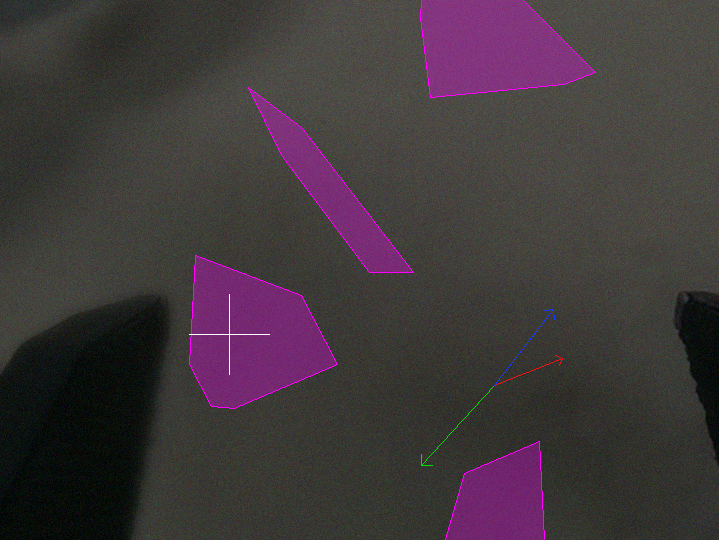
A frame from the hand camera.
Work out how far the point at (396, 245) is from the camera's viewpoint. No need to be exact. ~0.20 m
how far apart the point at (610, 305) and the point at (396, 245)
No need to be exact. ~0.06 m
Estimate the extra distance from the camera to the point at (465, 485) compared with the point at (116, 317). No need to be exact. ~0.06 m
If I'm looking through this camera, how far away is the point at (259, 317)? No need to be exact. ~0.20 m
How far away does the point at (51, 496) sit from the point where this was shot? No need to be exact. ~0.07 m
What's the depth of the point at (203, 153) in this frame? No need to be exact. ~0.24 m
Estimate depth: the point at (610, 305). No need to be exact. ~0.17 m
